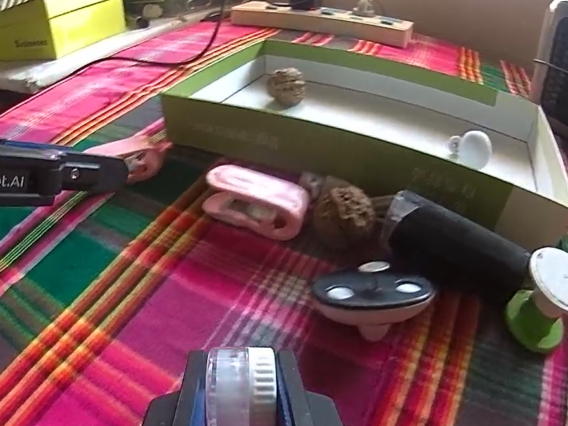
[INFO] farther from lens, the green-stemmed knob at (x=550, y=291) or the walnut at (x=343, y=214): walnut
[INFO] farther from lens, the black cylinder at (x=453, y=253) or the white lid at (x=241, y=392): black cylinder
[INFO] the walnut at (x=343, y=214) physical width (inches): 1.1
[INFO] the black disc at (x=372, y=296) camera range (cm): 13.0
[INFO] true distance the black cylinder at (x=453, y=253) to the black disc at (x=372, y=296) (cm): 4.9
